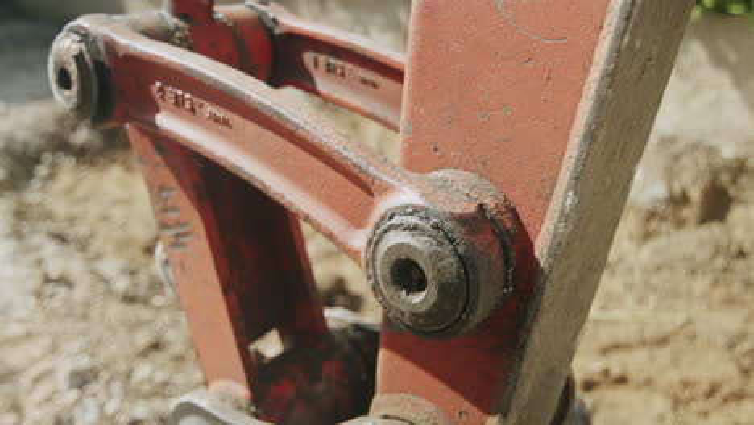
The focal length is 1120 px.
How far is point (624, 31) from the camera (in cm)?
60.4
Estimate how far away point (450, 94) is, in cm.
67.7
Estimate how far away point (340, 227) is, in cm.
69.6
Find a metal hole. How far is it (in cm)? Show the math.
Position in the image: (410, 279)
Edges: (398, 259), (421, 300)
Size in pixels = sqrt((421 - 398)^2 + (300 - 259)^2) = 47 px
Physical size ≈ 2.7 cm
Distance = focal length * physical size / size in pixels = 1120 * 2.7 / 47 = 64.3 cm
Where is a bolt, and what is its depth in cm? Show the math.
Position in the image: (418, 276)
Edges: (392, 219), (443, 329)
Size in pixels = sqrt((443 - 392)^2 + (329 - 219)^2) = 121 px
Physical size ≈ 6.9 cm
Distance = focal length * physical size / size in pixels = 1120 * 6.9 / 121 = 63.9 cm
